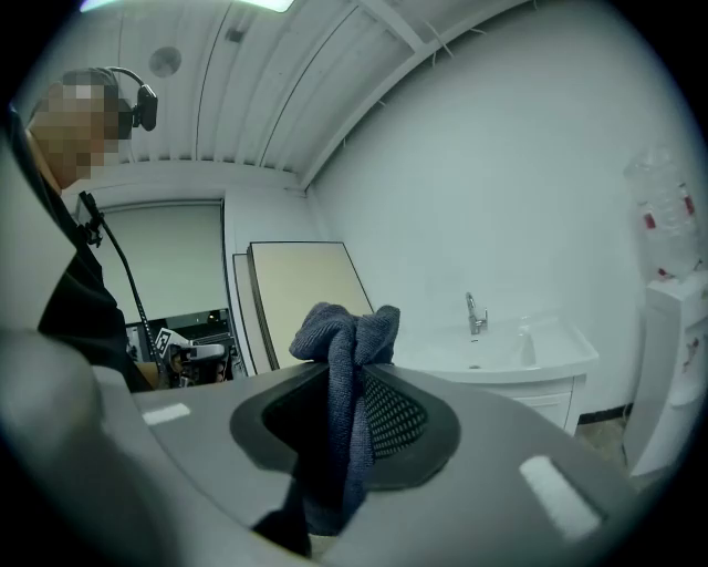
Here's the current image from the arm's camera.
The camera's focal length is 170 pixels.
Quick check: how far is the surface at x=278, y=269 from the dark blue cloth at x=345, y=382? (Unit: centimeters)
127.9
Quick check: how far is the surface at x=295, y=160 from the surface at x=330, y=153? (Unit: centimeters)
49.9
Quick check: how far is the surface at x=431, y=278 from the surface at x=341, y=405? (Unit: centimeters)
116.9
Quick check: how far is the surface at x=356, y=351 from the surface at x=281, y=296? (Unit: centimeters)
117.4
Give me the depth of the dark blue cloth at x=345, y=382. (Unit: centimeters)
8.9
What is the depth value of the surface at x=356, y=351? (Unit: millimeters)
96
